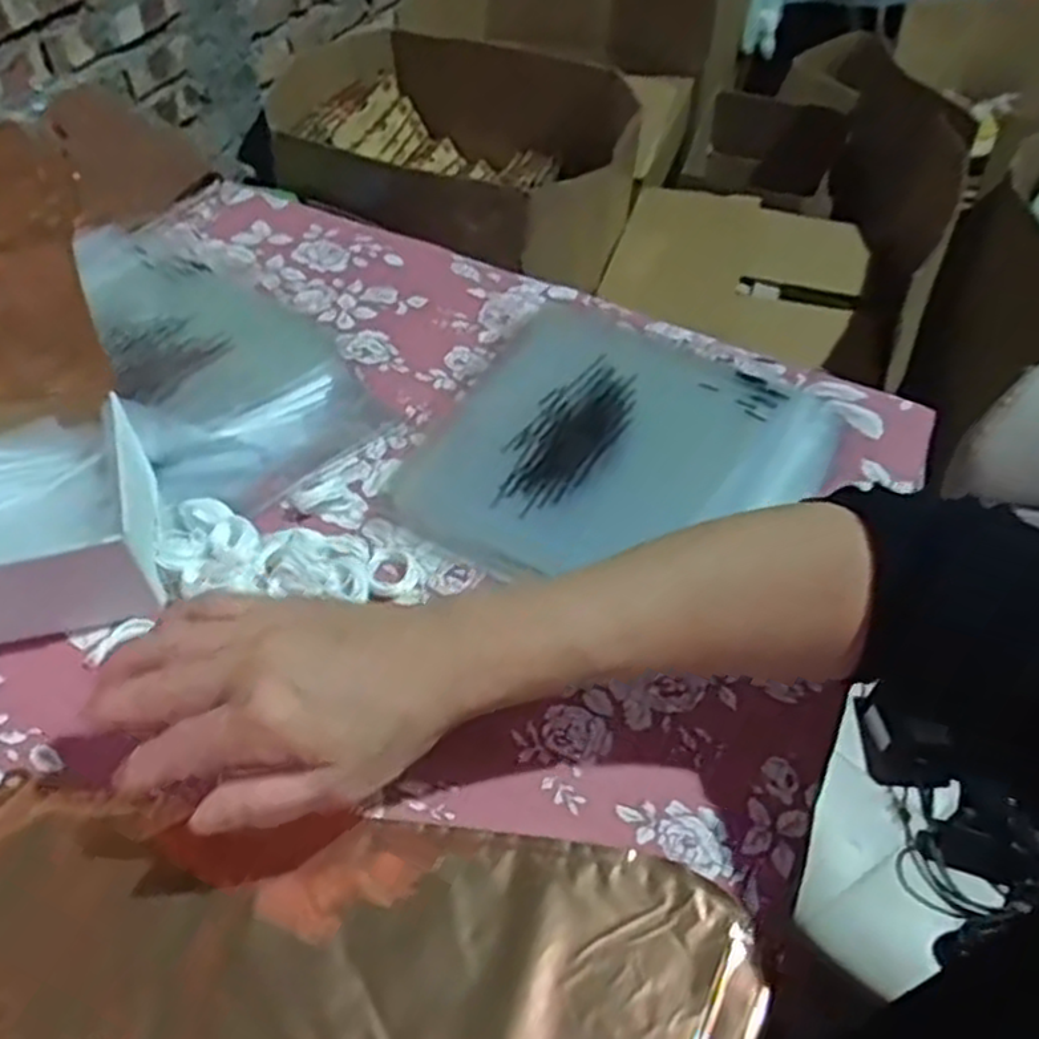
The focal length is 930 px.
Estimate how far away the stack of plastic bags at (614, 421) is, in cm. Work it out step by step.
Opposite edges: (398, 468), (830, 468)
Real size ≈ 26.5 cm
Size in pixels = 830 − 398 = 432 px
Distance from the camera = focal length × real size ÷ size in pixels = 930 × 26.5 ÷ 432 = 57.0 cm
